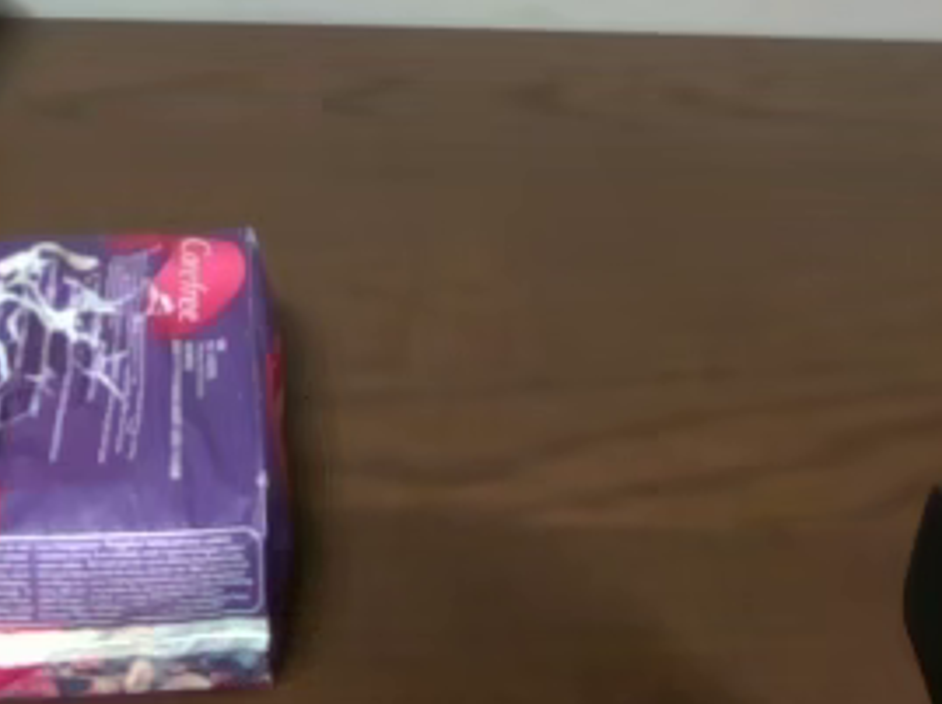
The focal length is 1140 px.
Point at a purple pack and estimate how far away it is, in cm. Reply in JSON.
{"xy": [22, 537], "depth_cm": 24.3}
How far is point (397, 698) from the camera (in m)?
0.269
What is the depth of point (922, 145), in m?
0.501
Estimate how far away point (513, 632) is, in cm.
28.5
